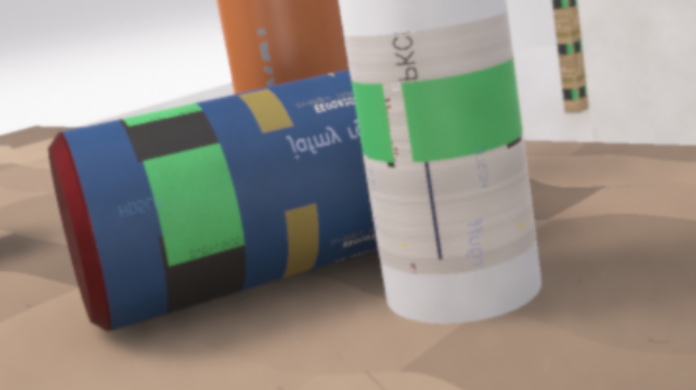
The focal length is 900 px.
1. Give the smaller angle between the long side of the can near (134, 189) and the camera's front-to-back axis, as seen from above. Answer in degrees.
around 69 degrees
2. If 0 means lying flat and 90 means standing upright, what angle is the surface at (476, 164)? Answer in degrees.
around 90 degrees
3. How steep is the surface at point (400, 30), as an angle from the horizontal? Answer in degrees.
around 88 degrees
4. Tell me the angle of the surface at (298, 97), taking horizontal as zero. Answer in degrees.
around 24 degrees
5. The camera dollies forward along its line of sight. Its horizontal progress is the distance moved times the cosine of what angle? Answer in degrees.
around 16 degrees
